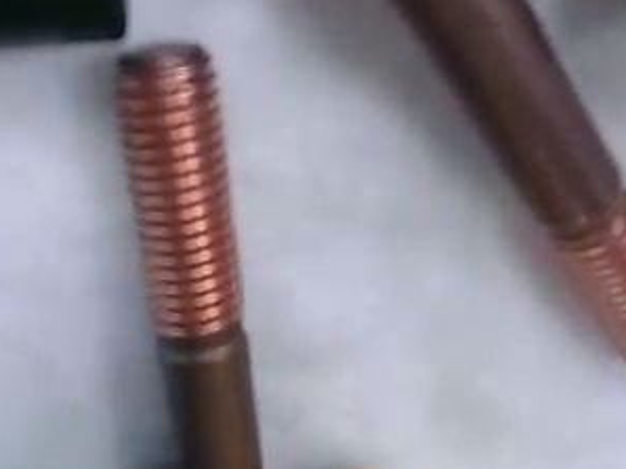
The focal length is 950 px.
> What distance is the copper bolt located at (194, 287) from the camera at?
0.096 m
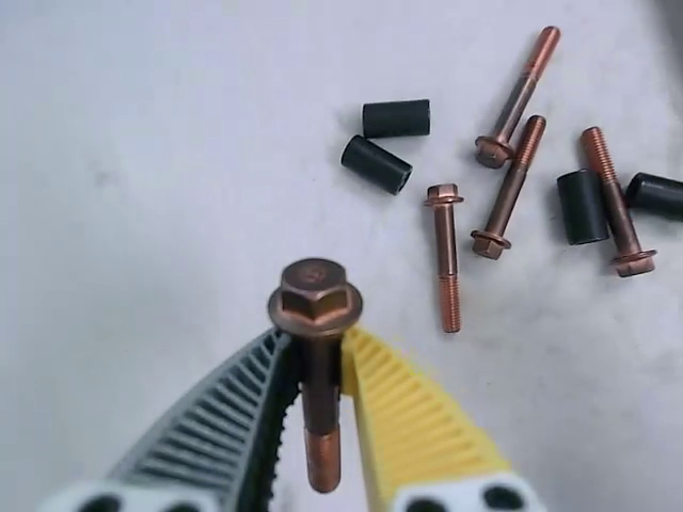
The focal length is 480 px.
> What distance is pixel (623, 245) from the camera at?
0.225 m
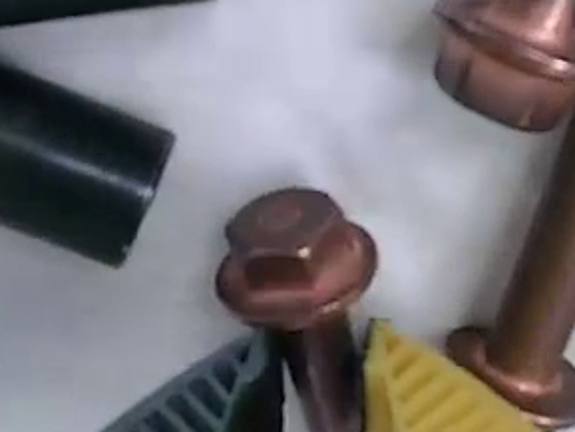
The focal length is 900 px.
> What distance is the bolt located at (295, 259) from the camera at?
0.107 m
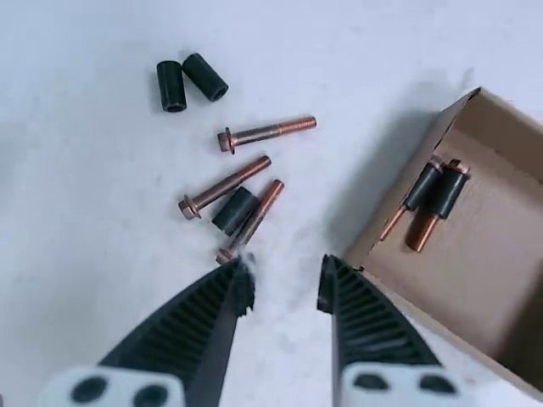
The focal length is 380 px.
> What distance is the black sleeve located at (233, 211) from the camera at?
0.267 m
